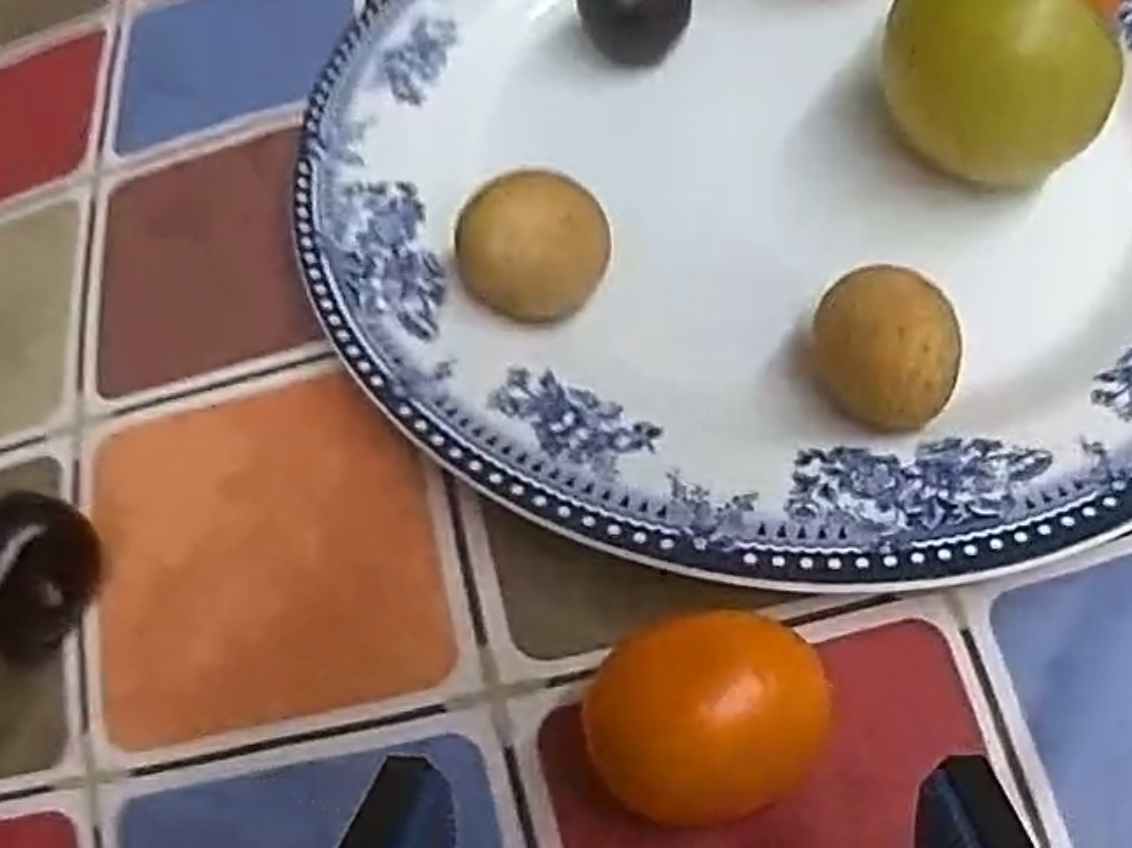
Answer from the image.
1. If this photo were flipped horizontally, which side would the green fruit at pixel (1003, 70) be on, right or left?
left
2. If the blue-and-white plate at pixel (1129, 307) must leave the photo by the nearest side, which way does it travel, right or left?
right
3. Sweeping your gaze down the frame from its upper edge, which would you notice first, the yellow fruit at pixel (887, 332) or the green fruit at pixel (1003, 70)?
the green fruit
